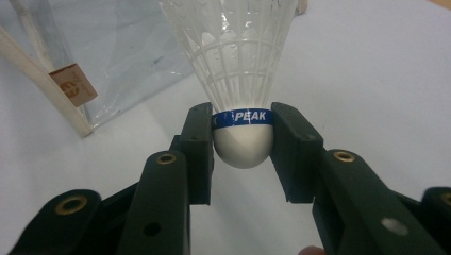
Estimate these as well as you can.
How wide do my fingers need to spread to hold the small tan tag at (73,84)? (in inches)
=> The real width of the small tan tag at (73,84) is roughly 0.7 inches.
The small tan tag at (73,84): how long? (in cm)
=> Judging from the image, the small tan tag at (73,84) is about 3.0 centimetres long.
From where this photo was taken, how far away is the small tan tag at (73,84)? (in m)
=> The depth of the small tan tag at (73,84) is 0.156 metres.
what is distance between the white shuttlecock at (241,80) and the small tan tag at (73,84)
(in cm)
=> Measured in 3D, the distance from the white shuttlecock at (241,80) to the small tan tag at (73,84) is 12.4 centimetres.
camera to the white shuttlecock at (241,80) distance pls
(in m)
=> The depth of the white shuttlecock at (241,80) is 0.098 metres.
